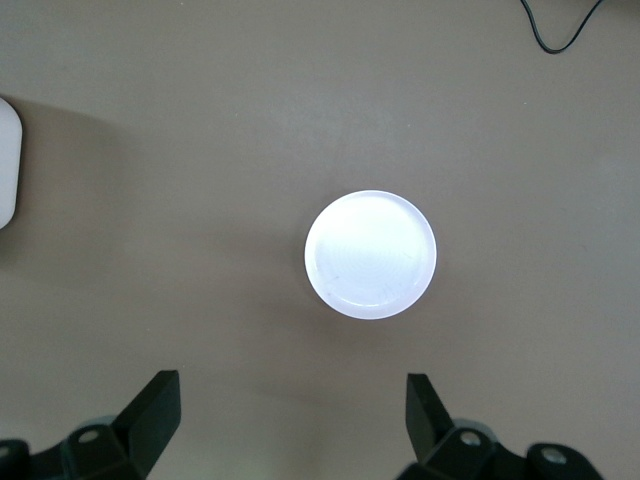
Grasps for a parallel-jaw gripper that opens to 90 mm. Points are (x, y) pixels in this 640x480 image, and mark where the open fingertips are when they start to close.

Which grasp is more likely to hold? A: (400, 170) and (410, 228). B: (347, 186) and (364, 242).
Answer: B

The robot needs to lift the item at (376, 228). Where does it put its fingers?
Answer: [[369, 242], [373, 182]]

